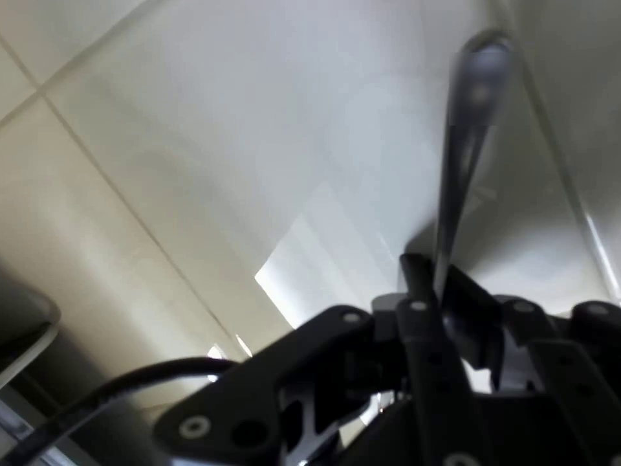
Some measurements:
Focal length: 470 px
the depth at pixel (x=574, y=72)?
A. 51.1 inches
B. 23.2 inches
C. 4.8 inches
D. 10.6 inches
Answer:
C
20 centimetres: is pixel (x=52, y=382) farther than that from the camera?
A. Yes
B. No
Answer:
A
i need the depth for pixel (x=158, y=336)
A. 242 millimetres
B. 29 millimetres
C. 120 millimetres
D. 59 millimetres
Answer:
A
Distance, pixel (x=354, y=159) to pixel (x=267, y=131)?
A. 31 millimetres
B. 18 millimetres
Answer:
A
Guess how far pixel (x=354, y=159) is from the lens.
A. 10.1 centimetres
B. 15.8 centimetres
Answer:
B
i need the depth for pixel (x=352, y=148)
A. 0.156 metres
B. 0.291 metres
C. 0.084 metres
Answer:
A
